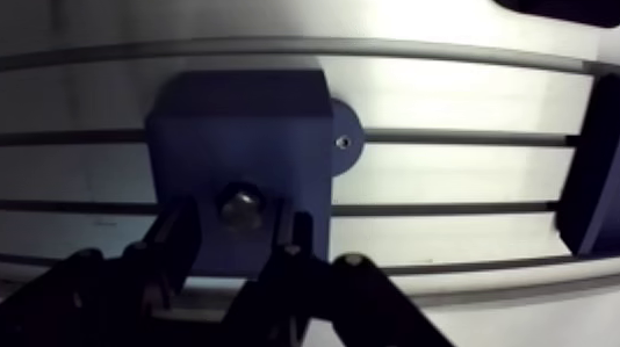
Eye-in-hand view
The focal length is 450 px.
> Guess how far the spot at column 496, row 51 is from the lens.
23 centimetres
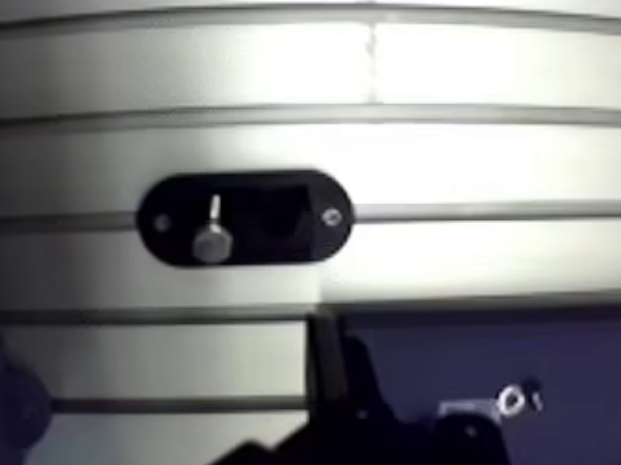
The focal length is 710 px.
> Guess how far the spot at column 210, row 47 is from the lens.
34 centimetres
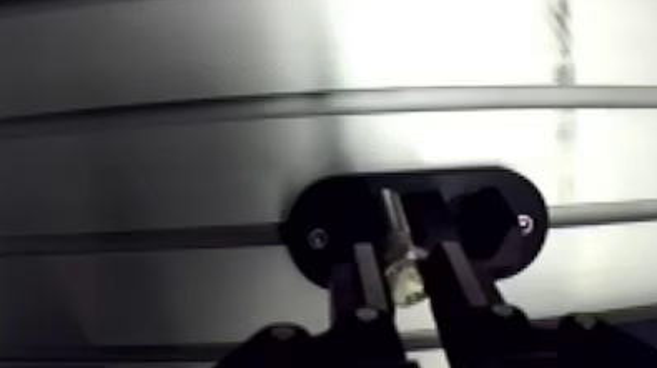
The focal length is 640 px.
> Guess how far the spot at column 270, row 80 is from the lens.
24 centimetres
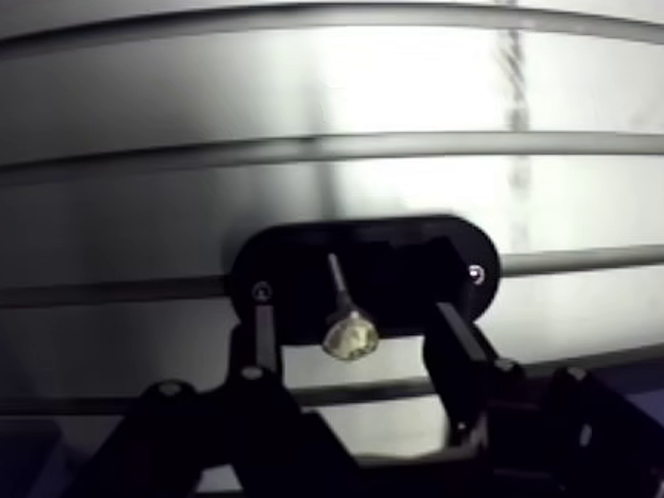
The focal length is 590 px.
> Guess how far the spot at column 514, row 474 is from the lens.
9 centimetres
